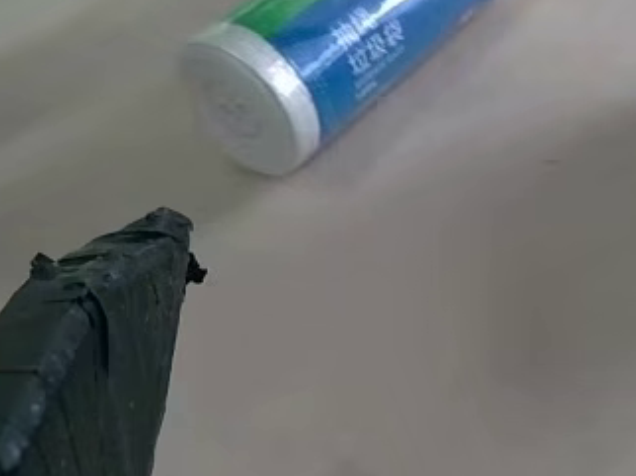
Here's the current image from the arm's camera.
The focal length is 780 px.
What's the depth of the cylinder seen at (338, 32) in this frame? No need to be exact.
26 cm
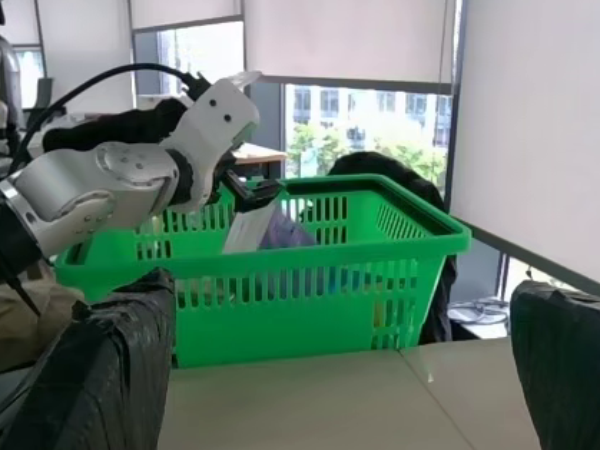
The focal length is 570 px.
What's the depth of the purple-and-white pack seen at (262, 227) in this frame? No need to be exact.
53 cm
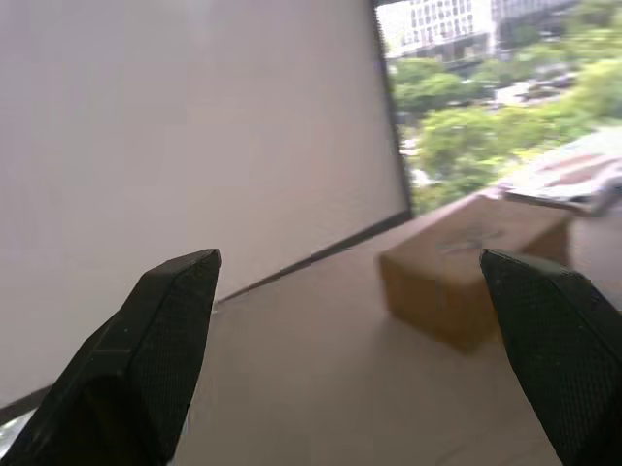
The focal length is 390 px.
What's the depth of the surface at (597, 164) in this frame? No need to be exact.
65 cm
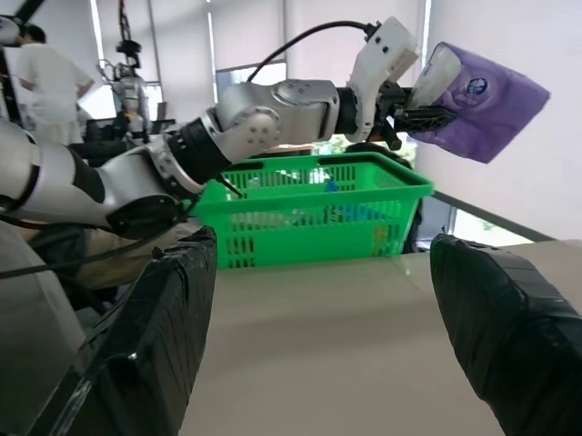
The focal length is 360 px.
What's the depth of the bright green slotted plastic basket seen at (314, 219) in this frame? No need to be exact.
58 cm
